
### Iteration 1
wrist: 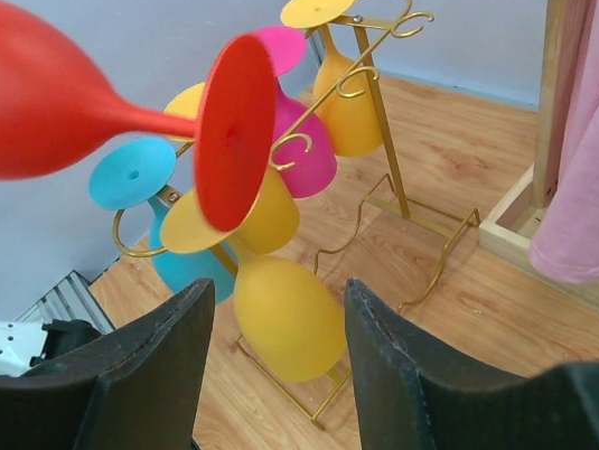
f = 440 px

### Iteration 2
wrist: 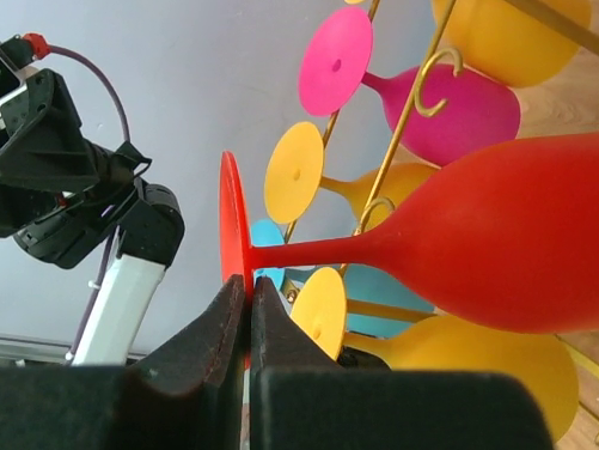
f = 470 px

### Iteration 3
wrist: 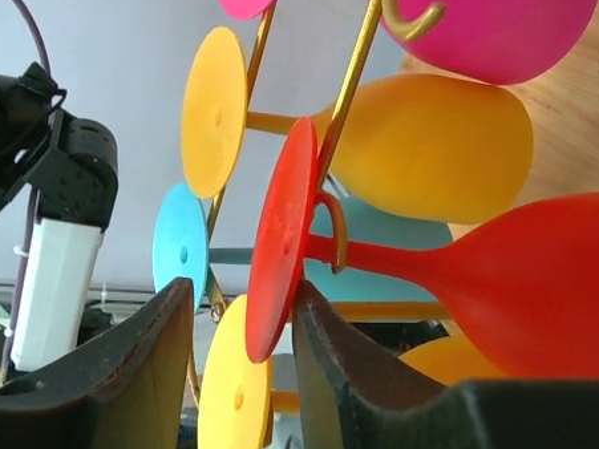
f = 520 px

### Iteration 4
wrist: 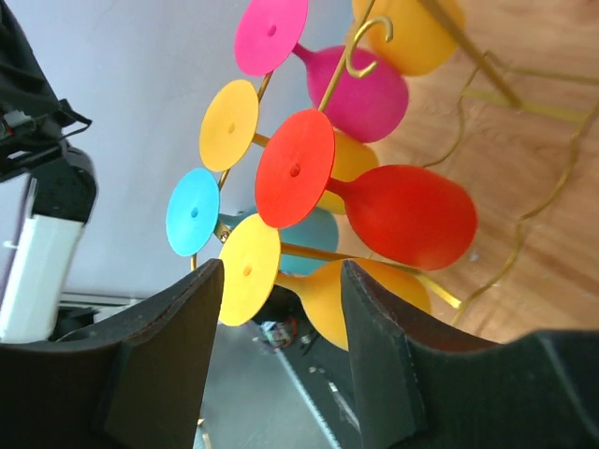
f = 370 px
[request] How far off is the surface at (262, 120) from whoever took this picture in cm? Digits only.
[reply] 82.5
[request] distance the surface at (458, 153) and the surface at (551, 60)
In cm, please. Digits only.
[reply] 14.9
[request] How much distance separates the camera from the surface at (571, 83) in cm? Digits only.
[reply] 42.0
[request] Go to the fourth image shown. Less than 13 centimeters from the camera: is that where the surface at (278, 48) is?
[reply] No
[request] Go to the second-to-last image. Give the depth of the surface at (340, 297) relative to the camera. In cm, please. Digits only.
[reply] 30.0
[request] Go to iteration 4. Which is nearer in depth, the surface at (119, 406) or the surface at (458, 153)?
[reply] surface at (119, 406)
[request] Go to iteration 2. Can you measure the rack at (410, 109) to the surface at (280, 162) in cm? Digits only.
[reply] 12.6
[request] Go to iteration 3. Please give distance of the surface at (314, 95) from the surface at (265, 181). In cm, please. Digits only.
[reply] 15.7
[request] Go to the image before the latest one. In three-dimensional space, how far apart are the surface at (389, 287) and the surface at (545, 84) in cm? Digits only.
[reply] 30.8
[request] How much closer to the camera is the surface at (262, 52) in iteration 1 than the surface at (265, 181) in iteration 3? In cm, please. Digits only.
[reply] 67.8
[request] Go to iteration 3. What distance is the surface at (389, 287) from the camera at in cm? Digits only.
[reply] 30.4
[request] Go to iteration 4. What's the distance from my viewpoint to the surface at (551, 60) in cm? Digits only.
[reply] 44.2
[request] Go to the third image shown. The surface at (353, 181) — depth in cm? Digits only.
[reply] 27.4
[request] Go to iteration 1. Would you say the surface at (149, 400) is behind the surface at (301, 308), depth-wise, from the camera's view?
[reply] No
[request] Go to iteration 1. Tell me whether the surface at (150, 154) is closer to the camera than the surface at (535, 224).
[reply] Yes
